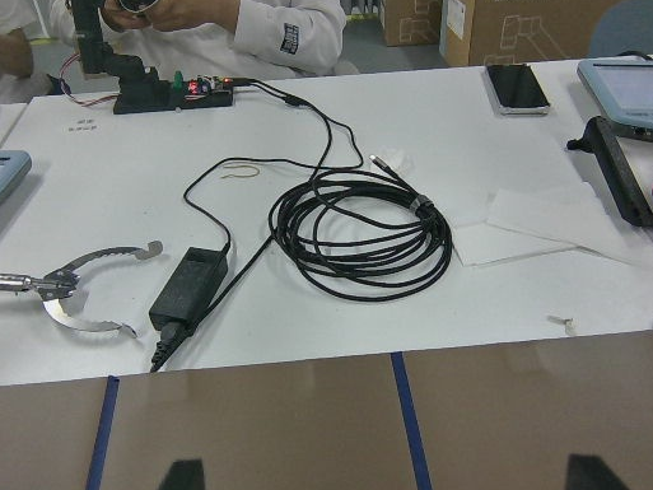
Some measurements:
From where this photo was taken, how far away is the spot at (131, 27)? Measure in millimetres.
approximately 1029 mm
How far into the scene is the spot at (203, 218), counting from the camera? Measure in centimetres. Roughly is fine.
approximately 77 cm
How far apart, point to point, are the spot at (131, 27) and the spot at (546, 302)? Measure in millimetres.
approximately 820 mm
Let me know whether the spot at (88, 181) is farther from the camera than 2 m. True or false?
false
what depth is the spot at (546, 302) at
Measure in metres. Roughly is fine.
approximately 0.63 m
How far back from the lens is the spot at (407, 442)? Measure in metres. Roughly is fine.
approximately 0.44 m
